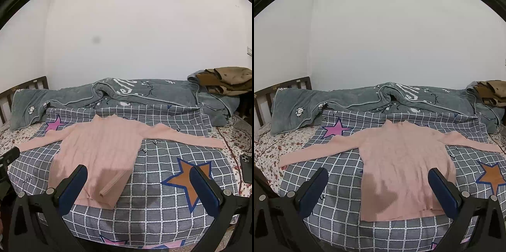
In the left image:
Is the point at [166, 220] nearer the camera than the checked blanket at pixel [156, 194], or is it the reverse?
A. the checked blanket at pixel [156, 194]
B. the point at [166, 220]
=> B.
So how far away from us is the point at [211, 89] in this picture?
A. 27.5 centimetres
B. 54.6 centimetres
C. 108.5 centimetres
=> B.
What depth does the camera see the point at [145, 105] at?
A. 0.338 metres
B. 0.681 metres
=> B.
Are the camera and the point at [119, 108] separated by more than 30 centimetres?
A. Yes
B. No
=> A.
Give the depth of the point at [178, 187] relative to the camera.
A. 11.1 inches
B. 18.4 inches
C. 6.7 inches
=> A.
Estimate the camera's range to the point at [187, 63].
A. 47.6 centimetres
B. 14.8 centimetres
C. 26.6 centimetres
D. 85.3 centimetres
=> D.
